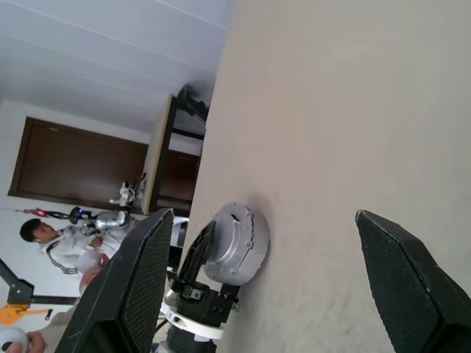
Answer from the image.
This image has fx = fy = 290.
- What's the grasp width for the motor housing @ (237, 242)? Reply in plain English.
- About 6.5cm across.
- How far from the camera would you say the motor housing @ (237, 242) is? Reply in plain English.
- Depth: 30.7cm.
